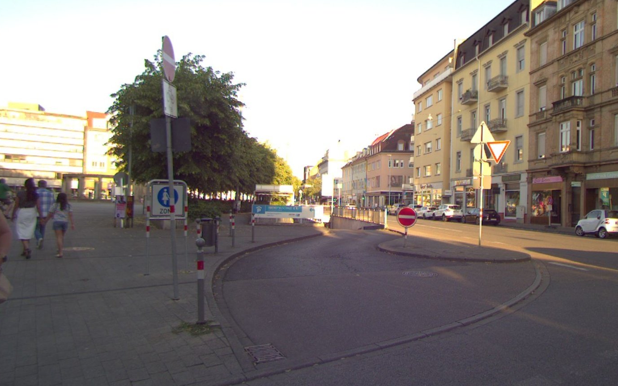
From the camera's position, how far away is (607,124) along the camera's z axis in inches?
1083

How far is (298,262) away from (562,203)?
2866cm

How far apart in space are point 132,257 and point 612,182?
94.9ft

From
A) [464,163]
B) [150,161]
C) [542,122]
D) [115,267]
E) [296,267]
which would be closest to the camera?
[115,267]

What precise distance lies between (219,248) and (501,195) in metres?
35.1

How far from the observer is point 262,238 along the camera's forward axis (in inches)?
607

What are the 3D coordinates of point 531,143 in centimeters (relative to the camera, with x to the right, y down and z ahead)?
(1884, -402, 3581)

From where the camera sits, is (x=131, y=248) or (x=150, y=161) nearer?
(x=131, y=248)

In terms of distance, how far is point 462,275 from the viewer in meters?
9.03

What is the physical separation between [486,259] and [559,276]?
89.4 inches

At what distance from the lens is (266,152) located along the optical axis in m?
51.4

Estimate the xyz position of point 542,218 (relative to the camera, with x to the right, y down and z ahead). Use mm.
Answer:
(18860, 1964, 34118)

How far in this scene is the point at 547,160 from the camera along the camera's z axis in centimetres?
3370

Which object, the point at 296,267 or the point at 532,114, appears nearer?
the point at 296,267

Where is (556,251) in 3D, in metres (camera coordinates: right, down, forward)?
(7.92, 1.79, 13.47)

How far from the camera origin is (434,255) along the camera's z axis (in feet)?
38.9

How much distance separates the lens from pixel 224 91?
62.3 feet

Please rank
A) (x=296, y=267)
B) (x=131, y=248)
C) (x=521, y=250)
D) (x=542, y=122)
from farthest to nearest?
(x=542, y=122)
(x=521, y=250)
(x=131, y=248)
(x=296, y=267)

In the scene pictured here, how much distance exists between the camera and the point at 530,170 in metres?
35.8

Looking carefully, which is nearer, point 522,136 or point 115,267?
point 115,267

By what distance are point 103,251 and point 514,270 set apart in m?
9.94

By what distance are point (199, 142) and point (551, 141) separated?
86.2 ft

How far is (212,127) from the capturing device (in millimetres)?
18740
